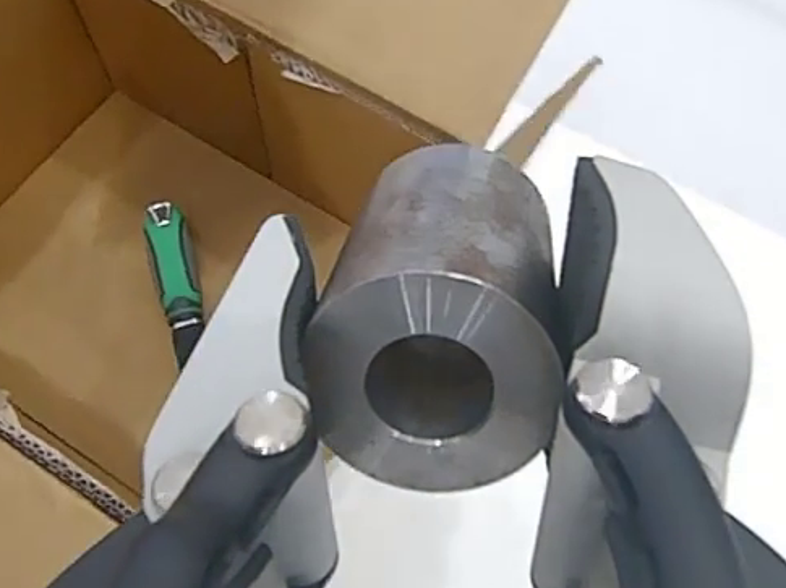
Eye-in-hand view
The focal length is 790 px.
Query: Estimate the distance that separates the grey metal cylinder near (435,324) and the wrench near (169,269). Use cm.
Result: About 43.9 cm, straight-line.
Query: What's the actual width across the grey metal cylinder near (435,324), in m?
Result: I'd estimate 0.035 m.
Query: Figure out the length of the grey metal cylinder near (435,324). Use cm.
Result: around 5.2 cm
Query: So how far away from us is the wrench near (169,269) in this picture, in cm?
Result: Approximately 50.6 cm.
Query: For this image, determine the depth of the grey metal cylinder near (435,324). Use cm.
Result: 10.6 cm from the camera.
